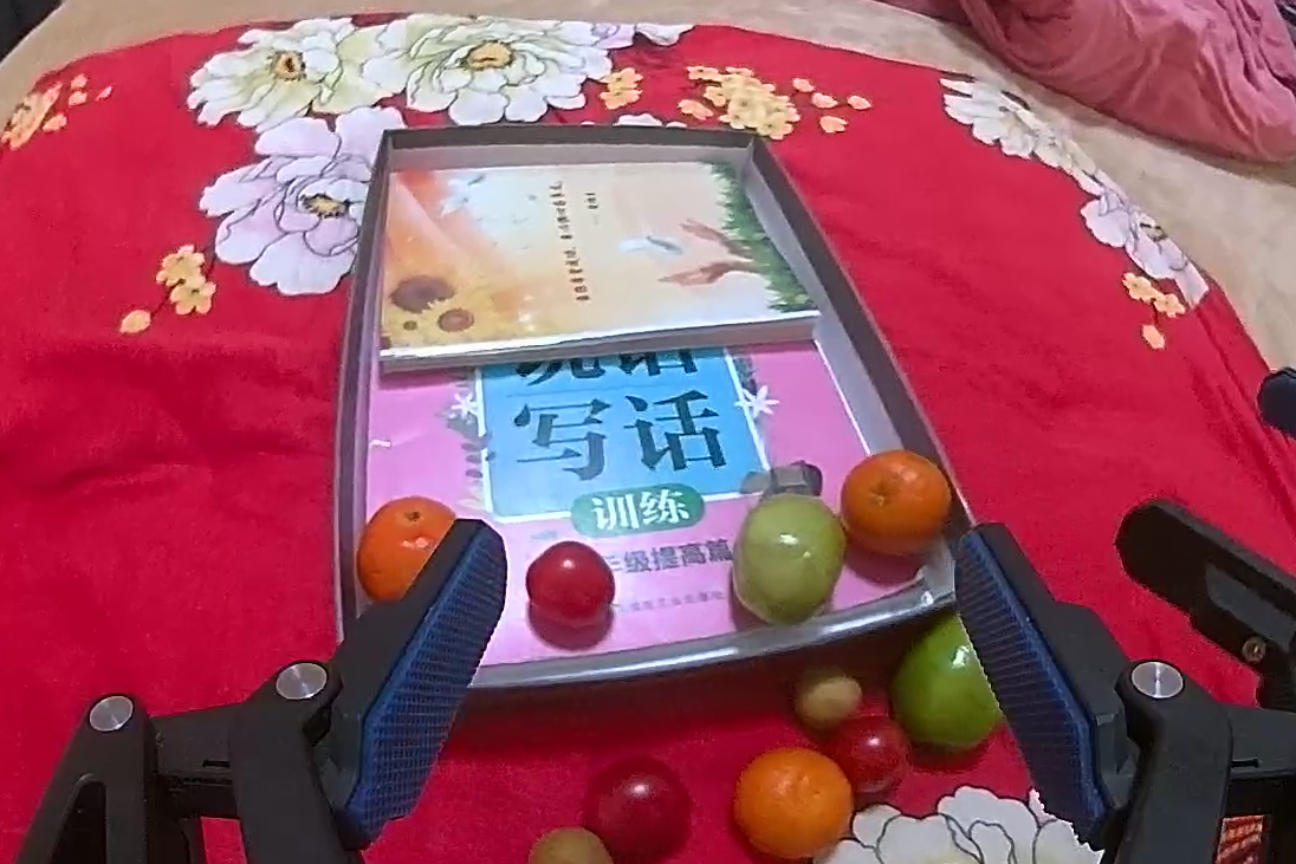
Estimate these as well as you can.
Operator: Ignore everything else; how wide is the red tomato at (571, 583)?
[1] 0.6 centimetres
[2] 6.1 centimetres
[3] 2.9 centimetres
[4] 1.4 centimetres
Robot: [3]
Operator: Is the pink quilt at (1116, 6) nearer to the camera than the green fruit at (945, 706), or the other way round?
[1] the pink quilt
[2] the green fruit
Robot: [2]
Operator: What distance separates the pink quilt at (1116, 6) from the red tomato at (571, 583)?
[1] 124.4 centimetres
[2] 39.9 centimetres
[3] 70.5 centimetres
Robot: [3]
